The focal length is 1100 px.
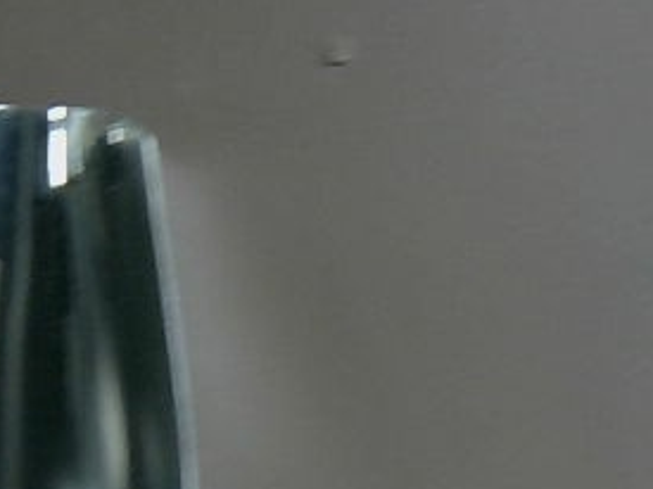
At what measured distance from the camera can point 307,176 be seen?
24.8cm

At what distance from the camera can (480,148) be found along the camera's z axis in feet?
0.805

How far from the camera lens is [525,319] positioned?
239 mm

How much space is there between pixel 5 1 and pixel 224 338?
9.0 centimetres

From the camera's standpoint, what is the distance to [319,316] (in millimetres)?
244

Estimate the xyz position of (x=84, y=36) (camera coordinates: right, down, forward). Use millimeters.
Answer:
(-53, -46, 258)

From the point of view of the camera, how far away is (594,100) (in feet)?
0.801

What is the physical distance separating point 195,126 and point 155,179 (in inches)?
0.59

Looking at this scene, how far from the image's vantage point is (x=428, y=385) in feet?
0.786

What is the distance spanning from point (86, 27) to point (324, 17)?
0.053 m

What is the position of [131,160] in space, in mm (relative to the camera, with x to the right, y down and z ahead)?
(-42, -18, 247)

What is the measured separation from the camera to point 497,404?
238 millimetres

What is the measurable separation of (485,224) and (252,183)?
0.052 m

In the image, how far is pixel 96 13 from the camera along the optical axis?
0.846 ft

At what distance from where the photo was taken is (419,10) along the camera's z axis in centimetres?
25.1

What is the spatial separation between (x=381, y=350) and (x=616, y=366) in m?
0.052

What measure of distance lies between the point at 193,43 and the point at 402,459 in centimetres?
10.3

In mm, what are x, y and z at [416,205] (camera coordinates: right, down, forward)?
(20, -9, 245)
